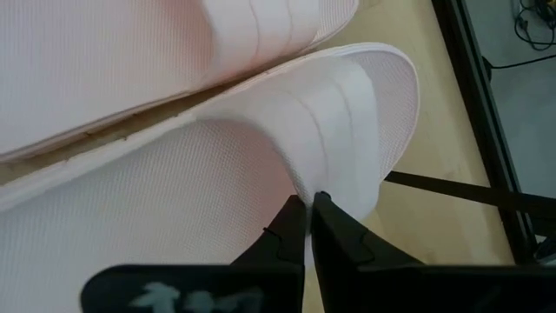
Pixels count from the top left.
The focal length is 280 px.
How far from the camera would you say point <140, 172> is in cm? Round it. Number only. 12
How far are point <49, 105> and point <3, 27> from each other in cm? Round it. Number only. 4
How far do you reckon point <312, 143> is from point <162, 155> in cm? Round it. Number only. 7
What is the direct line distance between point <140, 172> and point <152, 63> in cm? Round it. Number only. 6
